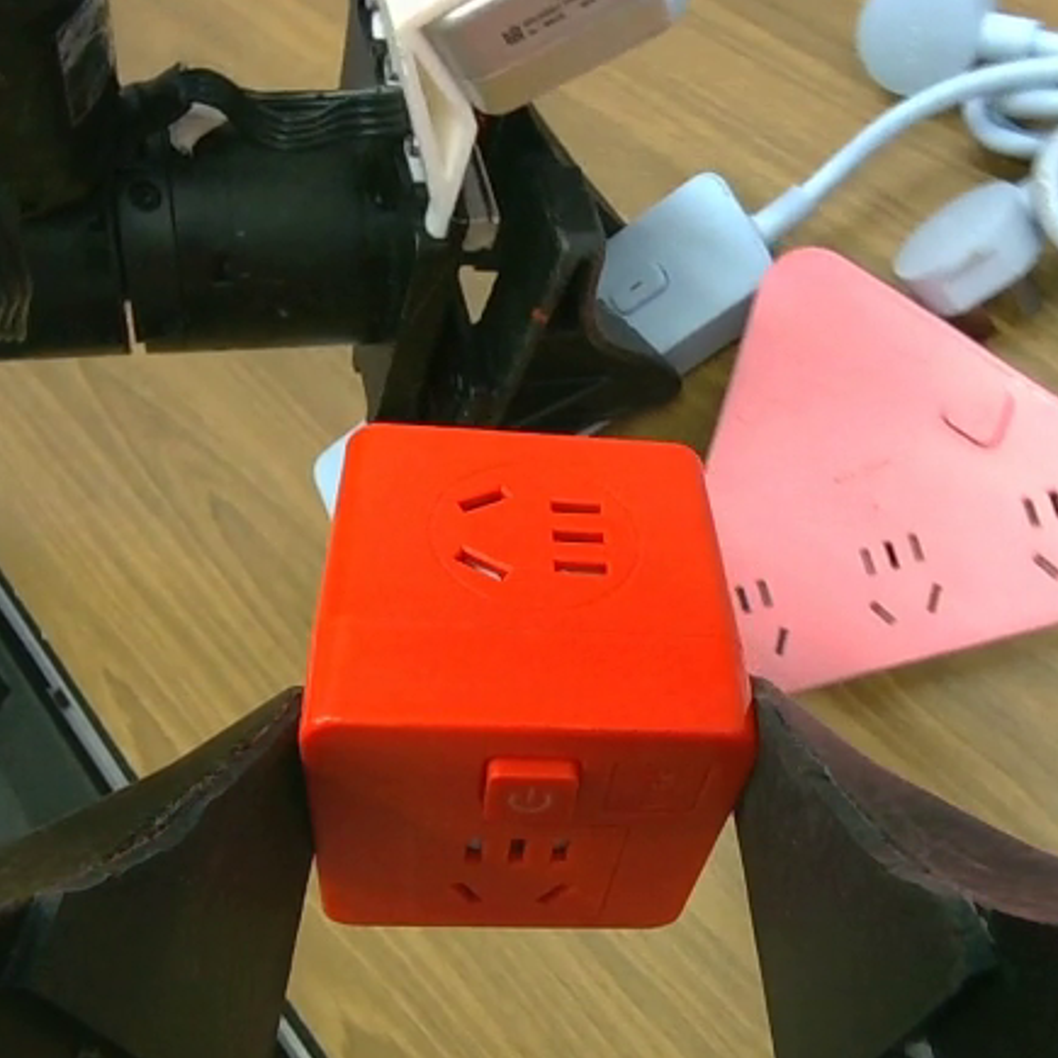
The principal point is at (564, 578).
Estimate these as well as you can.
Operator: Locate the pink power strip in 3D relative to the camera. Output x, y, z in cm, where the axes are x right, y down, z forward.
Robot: (9.2, -1.8, 25.1)
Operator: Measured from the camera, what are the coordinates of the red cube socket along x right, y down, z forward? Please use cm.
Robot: (-0.4, 1.7, 11.9)
